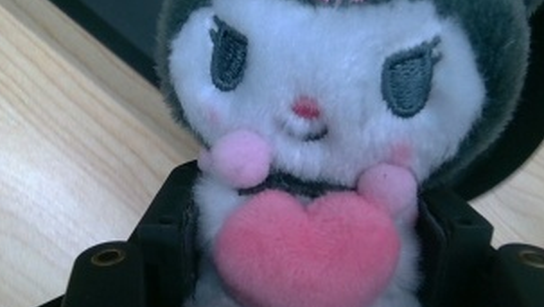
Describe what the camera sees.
A soft toy with a white face, a dark hood and a pink heart on its front sits between two black gripper jaws. Behind it are a light wood-grain surface and some dark shapes.

How far apart are point (297,218) and point (342,184) in real space, point to point? Report lengths in cm. Number only.
1.1

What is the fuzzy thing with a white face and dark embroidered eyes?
It is a plush toy character with a dark hood.

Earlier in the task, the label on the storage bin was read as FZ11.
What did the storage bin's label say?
FZ11

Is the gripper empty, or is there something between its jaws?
Something is between its jaws.

